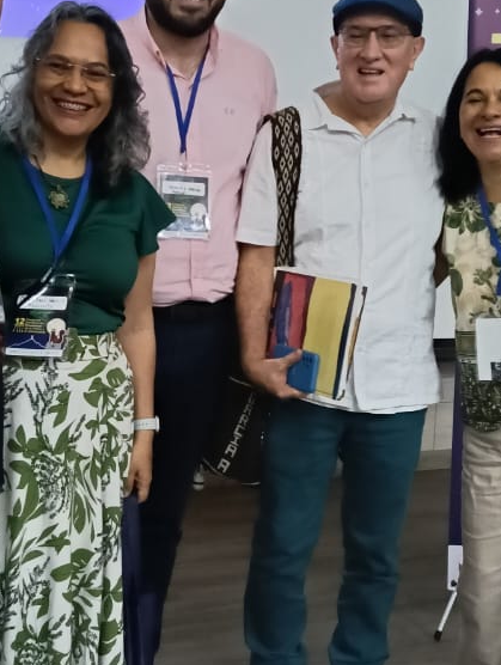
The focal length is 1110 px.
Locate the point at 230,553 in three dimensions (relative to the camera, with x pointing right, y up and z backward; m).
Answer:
(-0.07, -0.72, -3.64)

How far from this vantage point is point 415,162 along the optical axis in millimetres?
2202

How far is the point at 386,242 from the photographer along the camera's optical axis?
7.13 feet

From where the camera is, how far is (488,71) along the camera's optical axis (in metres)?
2.16

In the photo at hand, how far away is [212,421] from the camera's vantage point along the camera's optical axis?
7.63ft

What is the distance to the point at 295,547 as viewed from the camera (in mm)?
2314

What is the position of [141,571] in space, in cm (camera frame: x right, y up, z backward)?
(-22, -47, -220)

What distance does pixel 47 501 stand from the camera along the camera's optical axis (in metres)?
1.85

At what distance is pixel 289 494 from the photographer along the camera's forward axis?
228cm

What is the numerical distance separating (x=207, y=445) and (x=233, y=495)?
1.94 metres

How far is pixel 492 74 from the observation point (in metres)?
2.15

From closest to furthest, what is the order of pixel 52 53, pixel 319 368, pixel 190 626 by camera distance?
pixel 52 53 → pixel 319 368 → pixel 190 626

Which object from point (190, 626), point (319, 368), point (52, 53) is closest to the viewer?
point (52, 53)

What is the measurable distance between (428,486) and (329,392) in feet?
8.12

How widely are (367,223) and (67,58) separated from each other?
702 mm

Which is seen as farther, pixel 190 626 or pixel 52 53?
pixel 190 626

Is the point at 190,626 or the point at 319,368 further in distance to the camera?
the point at 190,626

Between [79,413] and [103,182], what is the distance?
39 centimetres

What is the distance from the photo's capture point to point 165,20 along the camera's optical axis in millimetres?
2189

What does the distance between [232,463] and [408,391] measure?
1.31ft

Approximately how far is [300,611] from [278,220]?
84 cm

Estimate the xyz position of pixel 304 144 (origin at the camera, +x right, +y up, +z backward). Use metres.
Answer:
(0.10, 0.37, -2.17)

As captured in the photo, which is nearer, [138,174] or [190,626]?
[138,174]
